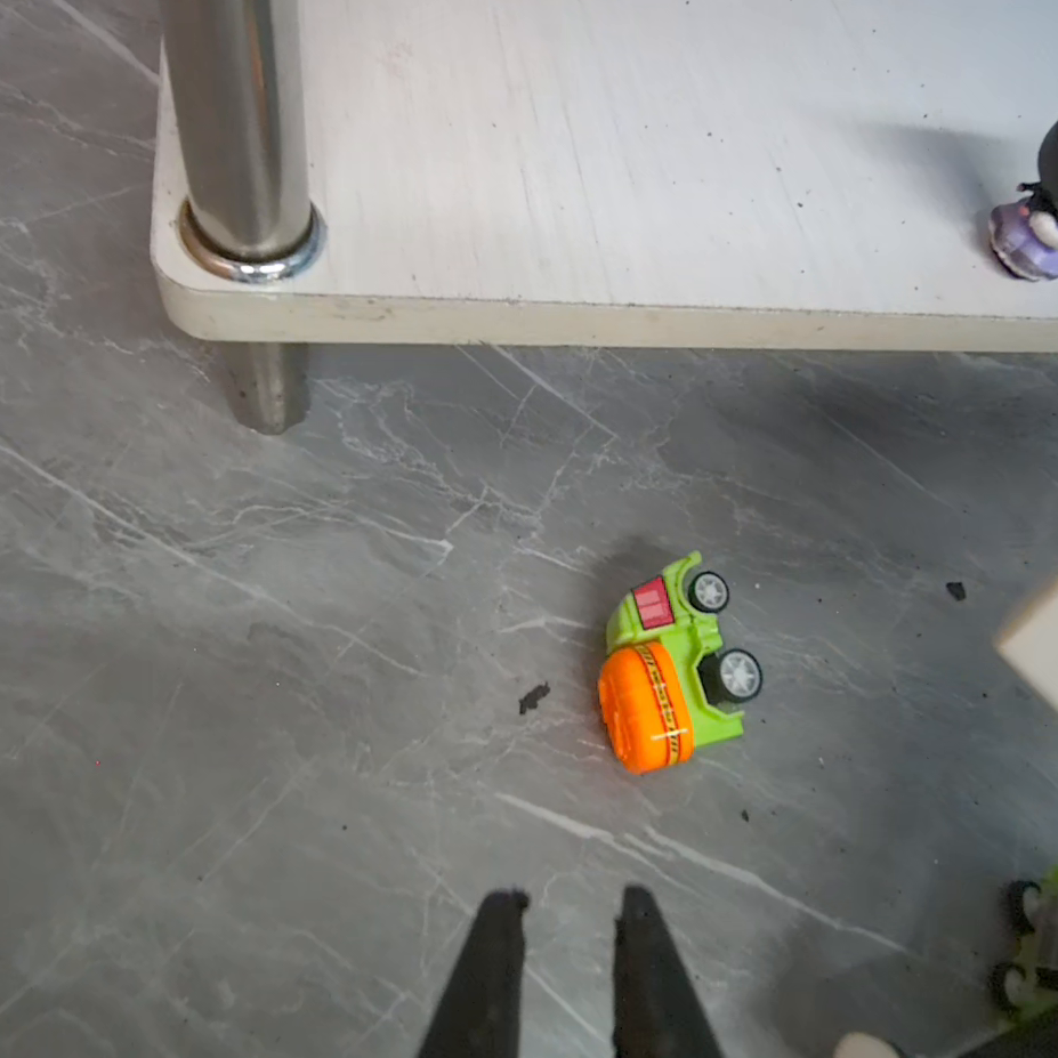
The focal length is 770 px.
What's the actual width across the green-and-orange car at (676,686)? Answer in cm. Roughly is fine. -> 4
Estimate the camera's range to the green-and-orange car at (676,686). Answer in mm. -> 196
